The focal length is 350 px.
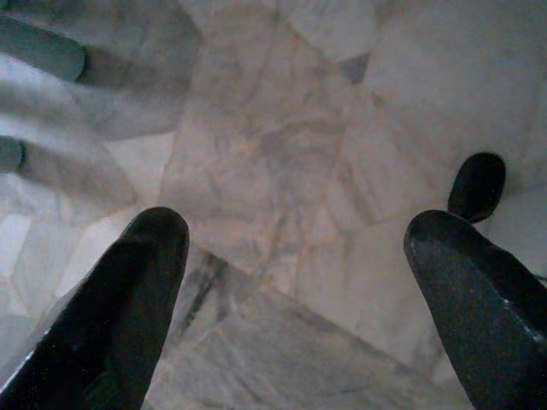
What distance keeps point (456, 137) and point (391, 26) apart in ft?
0.730

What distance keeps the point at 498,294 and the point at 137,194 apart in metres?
0.738

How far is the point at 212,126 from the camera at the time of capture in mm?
677

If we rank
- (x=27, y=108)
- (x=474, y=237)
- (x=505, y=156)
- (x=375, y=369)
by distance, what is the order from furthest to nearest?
1. (x=27, y=108)
2. (x=375, y=369)
3. (x=505, y=156)
4. (x=474, y=237)

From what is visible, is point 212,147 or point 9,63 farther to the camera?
point 9,63

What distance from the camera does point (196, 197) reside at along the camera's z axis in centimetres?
69.3

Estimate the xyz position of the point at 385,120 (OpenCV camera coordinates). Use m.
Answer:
(0.191, -0.148, 0.606)

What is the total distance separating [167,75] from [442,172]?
554 millimetres

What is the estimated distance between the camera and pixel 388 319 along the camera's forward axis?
62.5 cm

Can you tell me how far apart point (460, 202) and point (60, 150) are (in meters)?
0.821

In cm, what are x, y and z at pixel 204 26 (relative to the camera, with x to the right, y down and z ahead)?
(-13.9, -34.8, 67.0)

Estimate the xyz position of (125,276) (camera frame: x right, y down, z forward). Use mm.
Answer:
(-29, 14, 67)

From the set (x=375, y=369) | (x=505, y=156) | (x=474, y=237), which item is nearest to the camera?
(x=474, y=237)

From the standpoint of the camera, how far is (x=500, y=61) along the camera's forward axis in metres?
0.560

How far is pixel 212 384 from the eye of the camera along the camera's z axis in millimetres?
708

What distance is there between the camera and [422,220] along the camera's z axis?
0.304 feet

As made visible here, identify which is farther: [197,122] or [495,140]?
[197,122]

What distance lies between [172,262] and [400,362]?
0.653 meters

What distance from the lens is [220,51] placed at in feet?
2.183

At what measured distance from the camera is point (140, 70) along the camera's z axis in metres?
0.706

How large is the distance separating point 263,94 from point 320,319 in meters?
0.437

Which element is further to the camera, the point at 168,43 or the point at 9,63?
the point at 9,63

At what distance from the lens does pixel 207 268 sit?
27.38 inches
